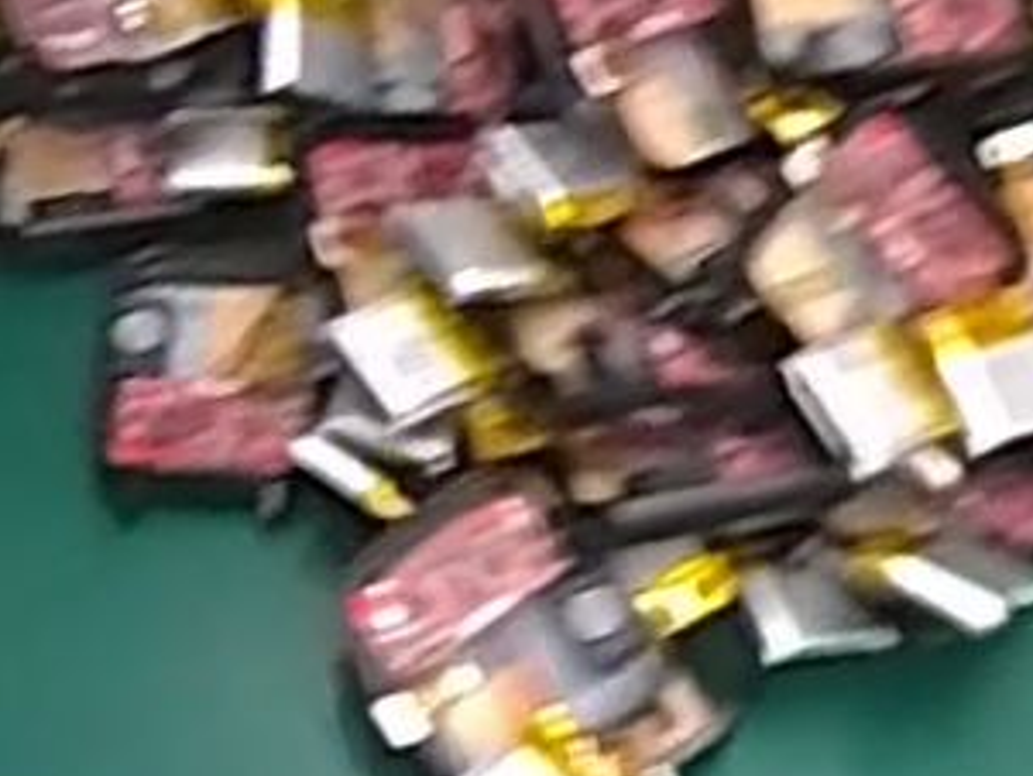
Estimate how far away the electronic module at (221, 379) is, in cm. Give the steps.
Opposite edges: (259, 278), (261, 510)
True size ≈ 3.7 cm
Size in the image = √((261 - 259)² + (510 - 278)²) = 232 px
Focal length ≈ 2460 px
Depth = focal length × true size / size in the image = 2460 × 3.7 / 232 = 39.2 cm
